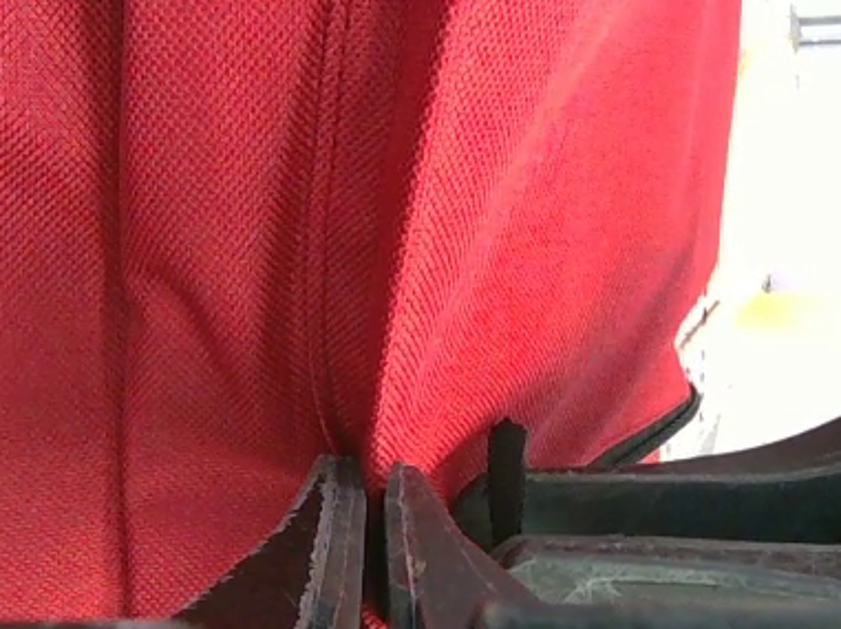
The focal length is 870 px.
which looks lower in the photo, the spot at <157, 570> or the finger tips the spot at <157, 570>
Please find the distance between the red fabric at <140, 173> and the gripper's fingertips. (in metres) approx. 0.062 metres
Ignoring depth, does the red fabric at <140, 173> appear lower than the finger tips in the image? no
